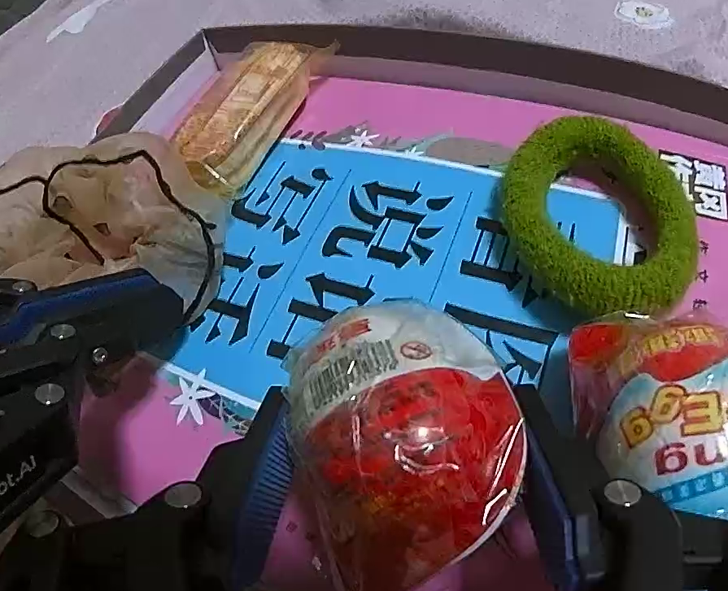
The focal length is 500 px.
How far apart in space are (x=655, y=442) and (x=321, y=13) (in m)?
0.28

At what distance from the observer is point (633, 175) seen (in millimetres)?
155

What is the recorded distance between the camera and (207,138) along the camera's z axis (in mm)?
194

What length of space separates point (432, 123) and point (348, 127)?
38 millimetres

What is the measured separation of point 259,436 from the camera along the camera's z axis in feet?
0.32

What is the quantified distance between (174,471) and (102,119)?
228 mm

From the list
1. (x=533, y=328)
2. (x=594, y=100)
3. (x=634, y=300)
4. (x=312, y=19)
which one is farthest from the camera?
(x=312, y=19)

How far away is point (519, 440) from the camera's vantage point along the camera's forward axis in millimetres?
96

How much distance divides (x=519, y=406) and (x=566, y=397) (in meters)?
0.04

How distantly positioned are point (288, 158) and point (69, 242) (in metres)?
0.10

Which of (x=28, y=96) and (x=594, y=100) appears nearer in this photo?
(x=594, y=100)

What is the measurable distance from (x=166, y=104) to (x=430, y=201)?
0.515 feet

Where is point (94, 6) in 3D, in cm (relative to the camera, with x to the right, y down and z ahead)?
(-27.5, -28.0, 38.2)

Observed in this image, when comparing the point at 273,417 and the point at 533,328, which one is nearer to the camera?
the point at 273,417

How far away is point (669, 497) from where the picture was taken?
3.08 inches

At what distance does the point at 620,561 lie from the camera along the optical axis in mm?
61

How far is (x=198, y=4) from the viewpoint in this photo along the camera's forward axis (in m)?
0.32

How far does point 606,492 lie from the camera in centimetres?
7.5

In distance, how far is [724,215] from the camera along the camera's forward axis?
0.15 m

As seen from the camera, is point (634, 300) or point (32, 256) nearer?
point (634, 300)

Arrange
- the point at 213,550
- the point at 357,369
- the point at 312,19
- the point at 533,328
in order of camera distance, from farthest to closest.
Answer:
the point at 312,19 > the point at 533,328 > the point at 357,369 > the point at 213,550

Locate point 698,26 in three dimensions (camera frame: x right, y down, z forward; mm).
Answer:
(190, -154, 208)

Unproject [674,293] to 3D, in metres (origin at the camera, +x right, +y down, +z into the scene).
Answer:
(0.091, 0.000, 0.127)
